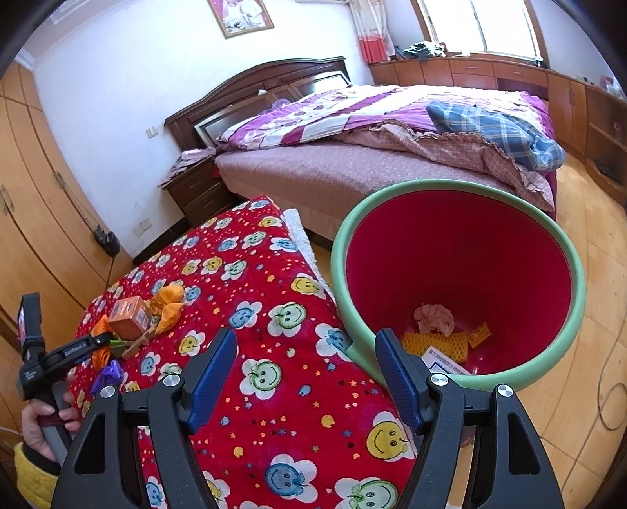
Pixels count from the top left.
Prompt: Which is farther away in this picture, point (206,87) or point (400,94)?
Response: point (206,87)

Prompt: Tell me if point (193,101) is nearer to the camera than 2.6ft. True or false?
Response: False

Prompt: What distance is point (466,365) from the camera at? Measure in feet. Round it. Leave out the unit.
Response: 1

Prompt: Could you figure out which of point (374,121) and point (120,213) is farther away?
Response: point (120,213)

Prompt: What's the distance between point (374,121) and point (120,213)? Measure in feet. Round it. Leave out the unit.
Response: 7

